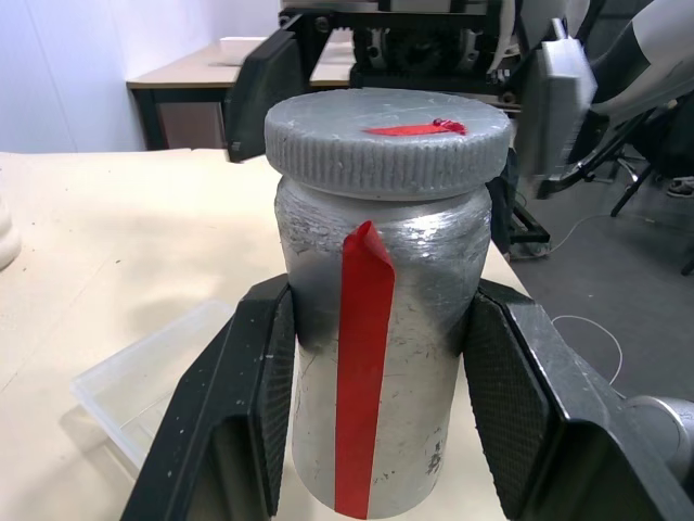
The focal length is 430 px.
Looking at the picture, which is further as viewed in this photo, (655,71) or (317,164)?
(655,71)

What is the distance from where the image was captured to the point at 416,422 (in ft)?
0.30

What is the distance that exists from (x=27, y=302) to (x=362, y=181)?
0.42 metres

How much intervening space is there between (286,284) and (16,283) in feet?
1.40

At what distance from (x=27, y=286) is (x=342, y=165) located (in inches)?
17.36

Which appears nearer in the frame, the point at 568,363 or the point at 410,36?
the point at 568,363

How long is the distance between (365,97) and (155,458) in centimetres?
8.2

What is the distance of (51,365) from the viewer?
30.5cm

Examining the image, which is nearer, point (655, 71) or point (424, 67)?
point (424, 67)

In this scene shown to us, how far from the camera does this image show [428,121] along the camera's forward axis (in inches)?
3.04

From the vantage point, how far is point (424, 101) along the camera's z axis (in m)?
0.09

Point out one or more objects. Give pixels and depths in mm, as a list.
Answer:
- silver-grey metallic cylindrical jar (380, 357): 82 mm
- round ribbed grey lid (388, 138): 67 mm

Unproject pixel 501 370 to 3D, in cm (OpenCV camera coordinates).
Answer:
(2.6, 1.9, 7.3)

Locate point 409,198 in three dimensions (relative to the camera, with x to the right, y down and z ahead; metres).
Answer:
(0.010, -0.010, 0.070)

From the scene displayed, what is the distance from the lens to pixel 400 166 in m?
0.07

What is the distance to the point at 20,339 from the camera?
330 millimetres

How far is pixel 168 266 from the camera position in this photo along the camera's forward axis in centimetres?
41.7

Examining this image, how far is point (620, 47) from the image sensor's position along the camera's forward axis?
0.27m
